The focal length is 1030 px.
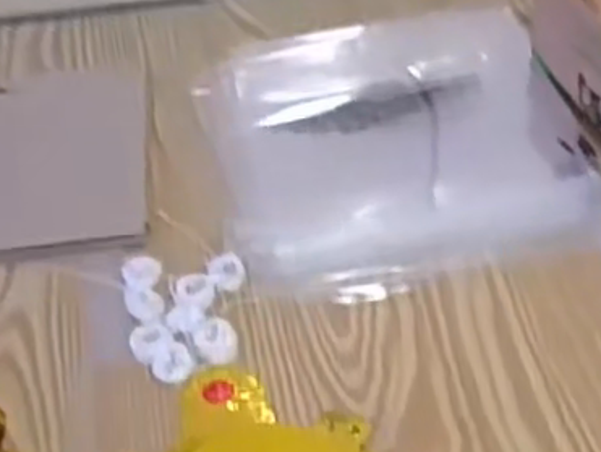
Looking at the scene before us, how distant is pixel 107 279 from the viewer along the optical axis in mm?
552

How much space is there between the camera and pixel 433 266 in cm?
55.5

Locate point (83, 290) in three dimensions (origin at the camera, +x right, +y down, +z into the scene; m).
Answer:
(-0.116, 0.035, 0.548)

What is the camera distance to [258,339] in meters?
0.516

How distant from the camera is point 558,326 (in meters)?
0.512

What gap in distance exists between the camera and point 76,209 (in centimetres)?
60.9

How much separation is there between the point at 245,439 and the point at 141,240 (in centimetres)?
15.7

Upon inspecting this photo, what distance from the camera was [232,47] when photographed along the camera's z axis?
0.724 meters

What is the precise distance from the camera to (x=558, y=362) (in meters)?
0.494

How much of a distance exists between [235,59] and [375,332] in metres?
0.277

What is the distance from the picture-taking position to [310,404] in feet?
1.586

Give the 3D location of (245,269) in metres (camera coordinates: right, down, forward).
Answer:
(-0.029, 0.023, 0.546)

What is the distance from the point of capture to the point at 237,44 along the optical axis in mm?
727

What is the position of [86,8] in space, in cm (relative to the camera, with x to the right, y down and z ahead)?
(-16.3, -16.5, 78.6)
